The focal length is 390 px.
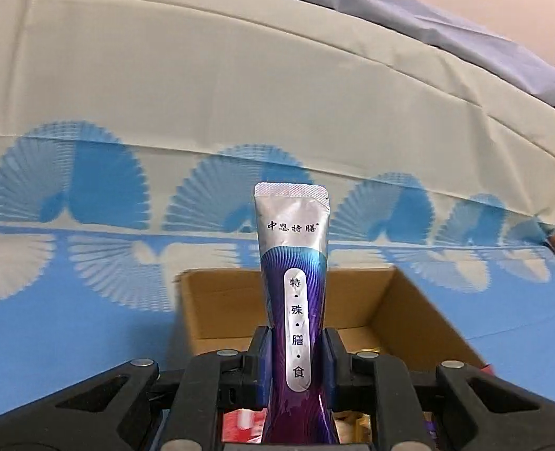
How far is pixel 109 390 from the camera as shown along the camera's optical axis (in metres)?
0.08

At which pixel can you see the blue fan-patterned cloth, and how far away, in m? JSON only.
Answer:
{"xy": [47, 312], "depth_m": 0.436}

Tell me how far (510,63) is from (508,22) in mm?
160

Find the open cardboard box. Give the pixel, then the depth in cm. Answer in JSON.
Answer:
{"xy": [420, 312], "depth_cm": 44.1}

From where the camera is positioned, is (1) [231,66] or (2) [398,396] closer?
(2) [398,396]

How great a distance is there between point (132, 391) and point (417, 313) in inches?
16.75

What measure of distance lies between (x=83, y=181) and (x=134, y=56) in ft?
0.65

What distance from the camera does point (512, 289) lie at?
2.502 ft

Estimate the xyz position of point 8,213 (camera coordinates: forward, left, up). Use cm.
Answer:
(48.8, 40.6, 2.3)

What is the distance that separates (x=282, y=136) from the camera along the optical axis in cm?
63.2

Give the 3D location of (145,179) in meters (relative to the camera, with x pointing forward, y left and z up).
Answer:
(0.566, 0.199, 0.071)

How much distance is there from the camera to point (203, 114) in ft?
1.87

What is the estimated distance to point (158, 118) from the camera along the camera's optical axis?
21.47 inches

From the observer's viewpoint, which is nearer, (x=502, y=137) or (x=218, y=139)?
(x=218, y=139)

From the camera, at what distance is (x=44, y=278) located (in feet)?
1.59

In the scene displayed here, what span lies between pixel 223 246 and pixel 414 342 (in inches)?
13.49

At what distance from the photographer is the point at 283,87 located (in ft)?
1.99

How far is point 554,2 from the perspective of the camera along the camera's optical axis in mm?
874
